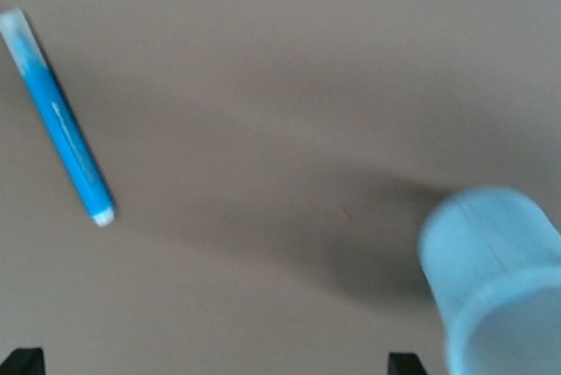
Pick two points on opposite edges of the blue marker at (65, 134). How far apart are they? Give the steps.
Actual size ≈ 13.7 cm
Opposite edges: (7, 11), (108, 223)
Apparent size = √((108 - 7)² + (223 - 11)²) = 235 px
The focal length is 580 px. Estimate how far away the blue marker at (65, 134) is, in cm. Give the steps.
Distance = focal length · actual size / apparent size = 580 · 13.7 / 235 = 33.8 cm
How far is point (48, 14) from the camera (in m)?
0.326
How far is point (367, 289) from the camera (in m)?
0.379
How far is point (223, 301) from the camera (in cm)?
38.8
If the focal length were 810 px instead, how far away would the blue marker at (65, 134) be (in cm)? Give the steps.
Distance = focal length · actual size / apparent size = 810 · 13.7 / 235 = 47.2 cm
